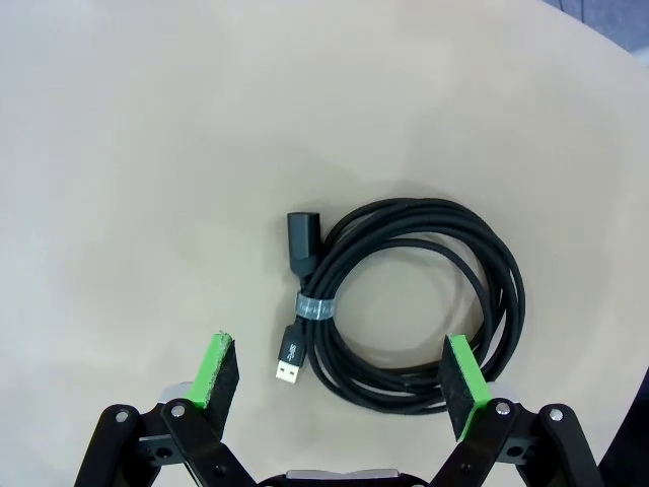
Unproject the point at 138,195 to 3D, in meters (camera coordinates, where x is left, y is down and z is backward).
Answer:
(0.111, -0.033, -0.198)

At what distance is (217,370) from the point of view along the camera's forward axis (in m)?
0.113

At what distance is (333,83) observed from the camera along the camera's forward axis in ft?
0.623

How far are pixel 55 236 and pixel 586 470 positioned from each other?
29.0 cm

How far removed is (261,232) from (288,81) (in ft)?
0.282

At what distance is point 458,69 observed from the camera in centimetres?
18.8

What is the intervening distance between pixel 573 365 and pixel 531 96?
188 mm

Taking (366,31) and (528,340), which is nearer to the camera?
(366,31)

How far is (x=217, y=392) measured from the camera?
10.9 cm

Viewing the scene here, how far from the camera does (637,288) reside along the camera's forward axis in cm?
21.0

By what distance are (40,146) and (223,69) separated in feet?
0.465

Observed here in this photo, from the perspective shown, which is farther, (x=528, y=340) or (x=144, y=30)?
(x=528, y=340)

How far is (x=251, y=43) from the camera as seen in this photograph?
0.186 meters

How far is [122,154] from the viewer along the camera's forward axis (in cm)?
19.4

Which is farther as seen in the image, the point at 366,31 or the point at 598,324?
the point at 598,324

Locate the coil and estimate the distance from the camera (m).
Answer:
(505, 294), 0.196 m

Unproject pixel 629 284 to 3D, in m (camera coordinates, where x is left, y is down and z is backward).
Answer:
(-0.226, 0.025, -0.210)

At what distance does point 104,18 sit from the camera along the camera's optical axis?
179 millimetres
